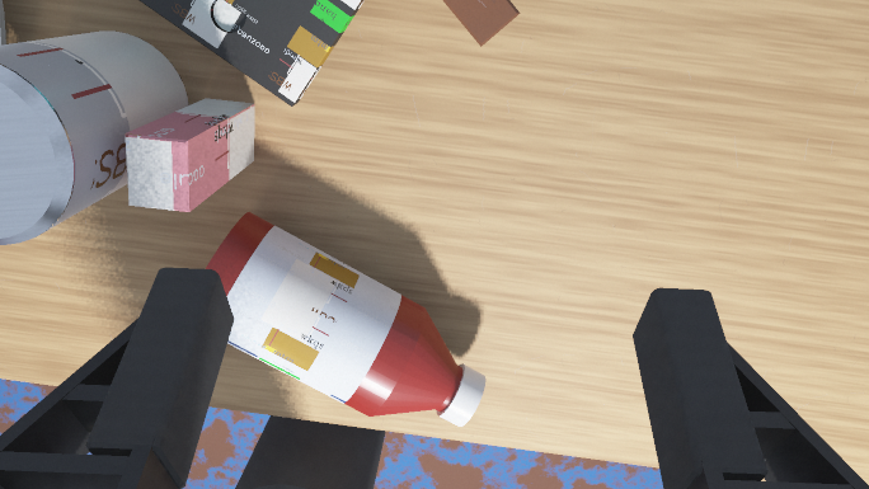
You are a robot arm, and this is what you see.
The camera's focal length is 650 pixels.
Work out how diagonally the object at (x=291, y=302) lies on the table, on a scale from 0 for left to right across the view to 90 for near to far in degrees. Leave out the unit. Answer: 30
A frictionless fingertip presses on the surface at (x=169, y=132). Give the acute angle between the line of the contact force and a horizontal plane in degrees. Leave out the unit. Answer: 1
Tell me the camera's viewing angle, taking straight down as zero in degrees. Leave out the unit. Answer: 23
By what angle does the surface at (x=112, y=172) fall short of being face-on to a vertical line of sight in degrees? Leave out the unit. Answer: 90
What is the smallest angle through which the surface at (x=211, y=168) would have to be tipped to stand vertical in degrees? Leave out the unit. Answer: 0
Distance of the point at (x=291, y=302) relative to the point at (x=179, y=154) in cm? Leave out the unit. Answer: 8.9
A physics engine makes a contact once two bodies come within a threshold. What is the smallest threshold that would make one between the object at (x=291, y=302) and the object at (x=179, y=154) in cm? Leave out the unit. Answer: 2.1
